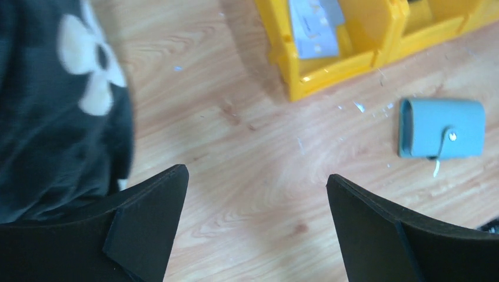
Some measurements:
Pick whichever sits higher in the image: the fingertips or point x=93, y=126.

Point x=93, y=126

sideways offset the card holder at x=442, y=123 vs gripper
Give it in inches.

Right by 9.3 in

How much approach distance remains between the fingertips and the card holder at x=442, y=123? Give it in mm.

145 mm

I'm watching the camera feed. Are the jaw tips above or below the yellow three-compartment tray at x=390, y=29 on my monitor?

Below

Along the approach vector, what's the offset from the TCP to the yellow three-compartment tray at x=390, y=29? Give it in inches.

6.7 in

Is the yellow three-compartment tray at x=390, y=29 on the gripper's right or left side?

Right

